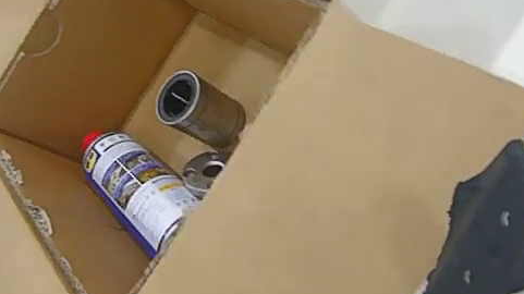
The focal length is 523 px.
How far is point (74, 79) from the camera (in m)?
0.547
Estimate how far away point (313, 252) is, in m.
0.228
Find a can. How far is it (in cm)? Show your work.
Location: (136, 190)
Endpoints: (112, 210), (153, 157)
Span in the image = sqrt((153 - 112)**2 + (210 - 157)**2) = 67 px
Physical span ~ 6.1 cm
Distance from the camera = focal length * physical span / span in the image = 523 * 6.1 / 67 = 47.6 cm
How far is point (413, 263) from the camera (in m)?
0.197
